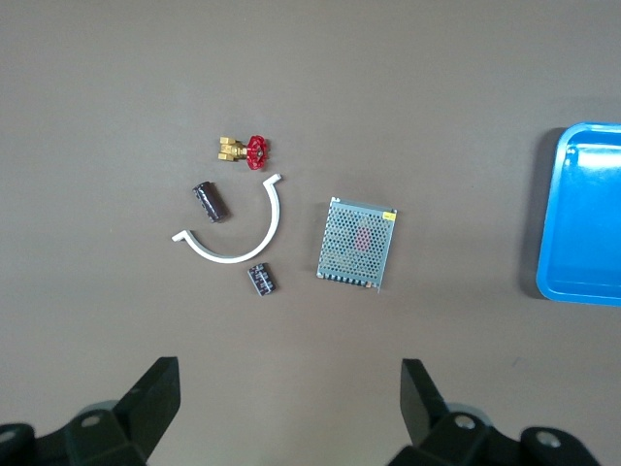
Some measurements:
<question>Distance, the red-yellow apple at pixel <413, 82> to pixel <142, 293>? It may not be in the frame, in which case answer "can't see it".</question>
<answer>can't see it</answer>
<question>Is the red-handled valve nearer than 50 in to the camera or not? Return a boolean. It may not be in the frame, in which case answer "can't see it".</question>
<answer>True</answer>
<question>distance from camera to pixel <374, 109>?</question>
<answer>Approx. 22.6 in</answer>
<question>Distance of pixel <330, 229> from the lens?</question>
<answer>Approx. 22.4 in</answer>
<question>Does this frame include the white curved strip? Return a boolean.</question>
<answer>True</answer>
